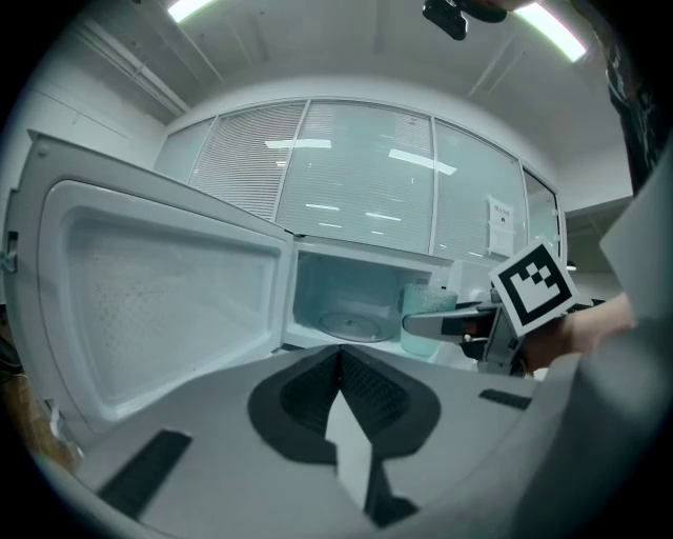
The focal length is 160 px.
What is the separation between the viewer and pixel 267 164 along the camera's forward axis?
1.037m

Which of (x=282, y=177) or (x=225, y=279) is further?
(x=282, y=177)

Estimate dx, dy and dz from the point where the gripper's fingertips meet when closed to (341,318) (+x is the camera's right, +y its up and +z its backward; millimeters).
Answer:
(2, -92, -343)

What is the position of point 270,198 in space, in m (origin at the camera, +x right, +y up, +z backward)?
(-0.480, 0.506, -1.032)

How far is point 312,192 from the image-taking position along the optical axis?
1008 mm

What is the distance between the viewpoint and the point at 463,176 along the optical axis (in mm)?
943

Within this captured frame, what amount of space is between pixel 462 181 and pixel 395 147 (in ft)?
1.878

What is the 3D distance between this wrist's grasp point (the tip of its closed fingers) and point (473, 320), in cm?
12.8

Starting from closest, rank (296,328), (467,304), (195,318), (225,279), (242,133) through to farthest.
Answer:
1. (195,318)
2. (225,279)
3. (467,304)
4. (296,328)
5. (242,133)

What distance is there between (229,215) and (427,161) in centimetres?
134.9

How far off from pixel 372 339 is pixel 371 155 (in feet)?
3.874

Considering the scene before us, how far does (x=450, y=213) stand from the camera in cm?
95.7

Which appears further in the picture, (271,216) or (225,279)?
(271,216)

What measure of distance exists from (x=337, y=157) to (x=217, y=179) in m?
1.041

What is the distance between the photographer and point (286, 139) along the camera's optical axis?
40.44 inches

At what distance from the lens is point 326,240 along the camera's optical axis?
1.026 ft

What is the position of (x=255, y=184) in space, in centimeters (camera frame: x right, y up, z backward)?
(-62.9, 64.1, -104.3)

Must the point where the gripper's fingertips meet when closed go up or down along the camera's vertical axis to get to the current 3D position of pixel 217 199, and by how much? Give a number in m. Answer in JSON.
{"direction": "up", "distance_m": 0.125}

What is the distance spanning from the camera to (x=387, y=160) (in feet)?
3.202

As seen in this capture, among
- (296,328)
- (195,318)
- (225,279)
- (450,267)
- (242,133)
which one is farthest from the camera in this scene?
(242,133)

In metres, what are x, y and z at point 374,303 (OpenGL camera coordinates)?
(0.129, -0.121, -0.539)

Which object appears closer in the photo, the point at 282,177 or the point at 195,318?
the point at 195,318

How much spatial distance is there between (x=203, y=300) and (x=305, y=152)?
125.7 cm

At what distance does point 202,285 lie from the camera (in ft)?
0.461

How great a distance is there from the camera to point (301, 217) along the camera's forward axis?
3.327 feet

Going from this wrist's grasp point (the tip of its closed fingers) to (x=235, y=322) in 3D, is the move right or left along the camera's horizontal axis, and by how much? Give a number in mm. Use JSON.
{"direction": "left", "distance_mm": 153}

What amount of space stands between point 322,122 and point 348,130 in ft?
0.762
